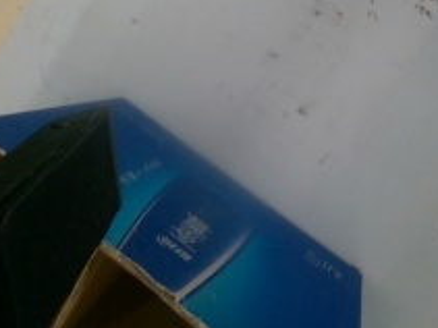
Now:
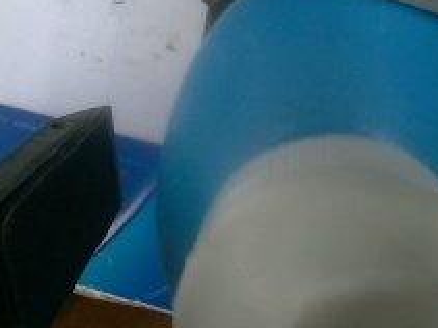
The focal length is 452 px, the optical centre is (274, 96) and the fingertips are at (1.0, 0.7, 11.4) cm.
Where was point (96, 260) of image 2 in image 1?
[200, 294]
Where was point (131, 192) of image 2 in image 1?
[231, 233]
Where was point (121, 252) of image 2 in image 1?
[223, 292]
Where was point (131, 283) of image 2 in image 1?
out of view
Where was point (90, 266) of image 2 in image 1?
[196, 295]
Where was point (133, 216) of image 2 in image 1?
[233, 260]
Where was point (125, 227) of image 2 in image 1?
[227, 266]
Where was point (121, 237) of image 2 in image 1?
[223, 277]
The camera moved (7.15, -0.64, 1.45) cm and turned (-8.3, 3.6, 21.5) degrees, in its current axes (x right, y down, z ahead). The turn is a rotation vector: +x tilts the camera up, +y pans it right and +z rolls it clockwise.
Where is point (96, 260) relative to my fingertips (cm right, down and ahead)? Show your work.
In image 1: (200, 294)
Lens distortion: small
With the camera's turn undone = (200, 294) rotated by (8.3, -3.6, -21.5) degrees = (239, 240)
Parallax in x = 239 − 96 = 143 px
Pixels from centre = 239 − 274 = -35 px
Depth = (focal length × move right − pixels from centre × move ahead) ÷ parallax = (452 × 7.15 − (-35) × 1.45) ÷ 143 = (3231.8 − (-50.75)) ÷ 143 = 3282.55 ÷ 143 = 23.0 cm
Right of the camera = (x − centre x) × depth ÷ focal length = (96 − 274) × 23.0 ÷ 452 = -9.1 cm
Down from the camera = (y − centre y) × depth ÷ focal length = (260 − 96) × 23.0 ÷ 452 = 8.3 cm
Offset = (right, down, depth) − fingertips = (-9.1, 8.3, 23.0) − (1.0, 0.7, 11.4) = (-10.1, 7.6, 11.6) cm
Between the fingers? no
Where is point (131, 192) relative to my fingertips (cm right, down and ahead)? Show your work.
In image 1: (231, 233)
Lens distortion: small
With the camera's turn undone = (231, 233) rotated by (8.3, -3.6, -21.5) degrees = (245, 177)
Parallax in x = 245 − 131 = 114 px
Pixels from centre = 245 − 274 = -29 px
Depth = (focal length × move right − pixels from centre × move ahead) ÷ parallax = (452 × 7.15 − (-29) × 1.45) ÷ 114 = (3231.8 − (-42.05)) ÷ 114 = 3273.85 ÷ 114 = 28.7 cm
Right of the camera = (x − centre x) × depth ÷ focal length = (131 − 274) × 28.7 ÷ 452 = -9.1 cm
Down from the camera = (y − centre y) × depth ÷ focal length = (192 − 96) × 28.7 ÷ 452 = 6.1 cm
Offset = (right, down, depth) − fingertips = (-9.1, 6.1, 28.7) − (1.0, 0.7, 11.4) = (-10.1, 5.4, 17.3) cm
Between the fingers? no
